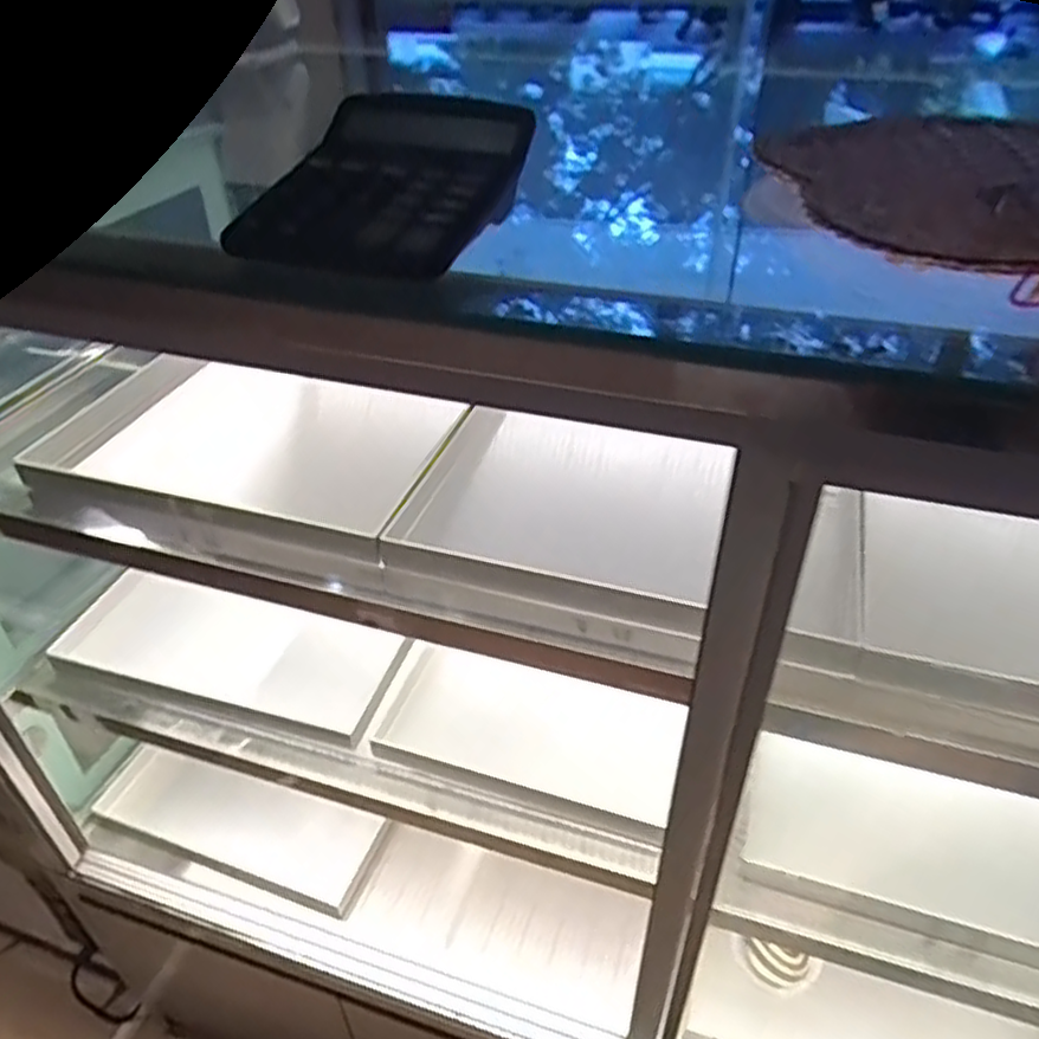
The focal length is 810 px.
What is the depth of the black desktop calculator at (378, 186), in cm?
41.2
